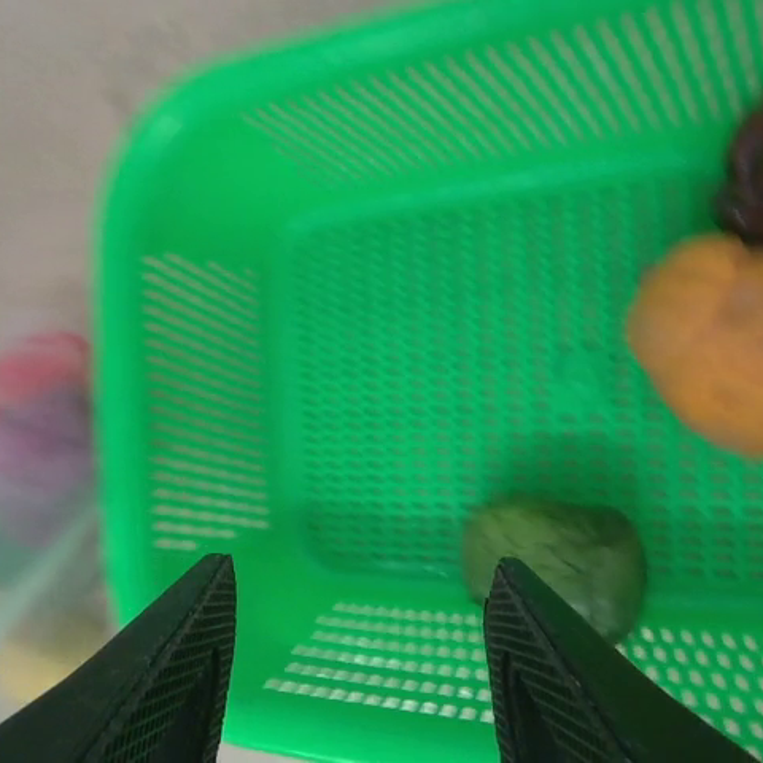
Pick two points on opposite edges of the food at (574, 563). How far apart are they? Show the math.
True span ≈ 6.9 cm
Endpoints: (466, 531), (644, 585)
Span in the image = √((644 - 466)² + (585 - 531)²) = 186 px
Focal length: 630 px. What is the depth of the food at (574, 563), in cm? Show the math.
Distance = focal length · true span / span in the image = 630 · 6.9 / 186 = 23.4 cm
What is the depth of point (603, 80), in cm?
22.9
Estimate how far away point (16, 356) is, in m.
0.417
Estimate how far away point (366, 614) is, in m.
0.294
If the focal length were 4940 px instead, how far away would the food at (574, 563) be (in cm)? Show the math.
Distance = focal length · true span / span in the image = 4940 · 6.9 / 186 = 183.3 cm
